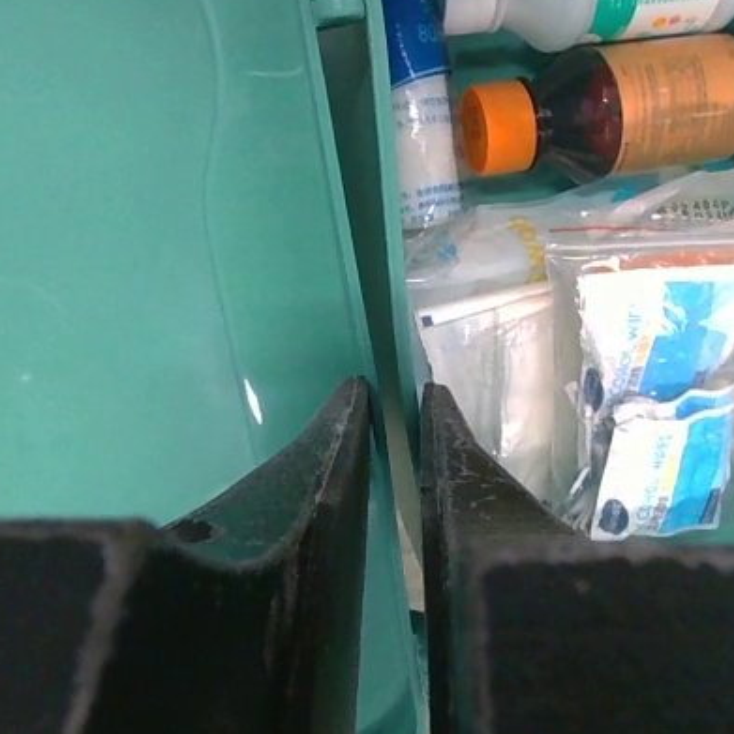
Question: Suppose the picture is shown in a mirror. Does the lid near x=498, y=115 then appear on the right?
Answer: no

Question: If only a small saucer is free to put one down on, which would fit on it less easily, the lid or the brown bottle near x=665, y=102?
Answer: the brown bottle

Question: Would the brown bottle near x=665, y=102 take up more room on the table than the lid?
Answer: yes

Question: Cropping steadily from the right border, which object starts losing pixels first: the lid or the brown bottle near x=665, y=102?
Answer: the brown bottle

